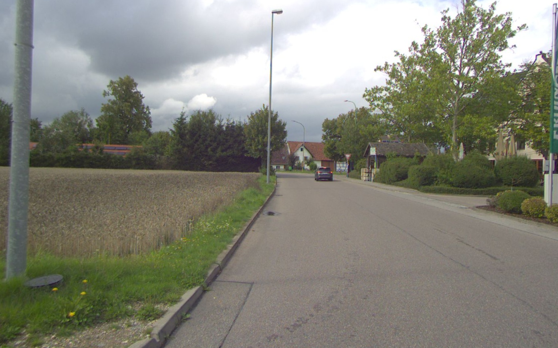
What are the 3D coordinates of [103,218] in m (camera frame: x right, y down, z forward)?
(-3.80, 0.92, 8.36)

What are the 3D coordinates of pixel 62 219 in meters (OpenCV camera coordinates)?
(-4.37, 0.87, 7.76)

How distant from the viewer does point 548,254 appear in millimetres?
7589

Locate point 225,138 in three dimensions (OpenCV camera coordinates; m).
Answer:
(-7.91, -5.07, 57.70)

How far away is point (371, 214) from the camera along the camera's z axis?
42.1ft

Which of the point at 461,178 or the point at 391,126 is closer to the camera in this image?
the point at 461,178

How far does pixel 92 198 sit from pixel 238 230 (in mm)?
5106

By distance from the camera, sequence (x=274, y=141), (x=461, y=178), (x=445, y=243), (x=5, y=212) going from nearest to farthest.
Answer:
1. (x=5, y=212)
2. (x=445, y=243)
3. (x=461, y=178)
4. (x=274, y=141)

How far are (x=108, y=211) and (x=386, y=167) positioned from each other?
27087 millimetres

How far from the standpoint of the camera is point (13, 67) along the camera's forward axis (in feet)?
13.6

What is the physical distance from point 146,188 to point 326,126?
58.8m

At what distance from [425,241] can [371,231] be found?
1.36 meters

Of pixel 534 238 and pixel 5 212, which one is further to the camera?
pixel 534 238

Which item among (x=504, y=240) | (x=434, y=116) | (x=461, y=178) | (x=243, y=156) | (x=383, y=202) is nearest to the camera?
(x=504, y=240)

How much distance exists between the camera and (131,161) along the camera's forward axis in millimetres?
55197

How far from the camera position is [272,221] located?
1072 centimetres

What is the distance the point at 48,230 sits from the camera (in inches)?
260

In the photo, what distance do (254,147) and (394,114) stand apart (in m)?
20.0

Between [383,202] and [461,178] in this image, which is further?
[461,178]

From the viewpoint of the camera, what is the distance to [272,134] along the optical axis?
52.8m

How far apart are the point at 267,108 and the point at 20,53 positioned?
5273 centimetres

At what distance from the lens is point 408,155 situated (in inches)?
1251

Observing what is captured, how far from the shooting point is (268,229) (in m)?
9.27
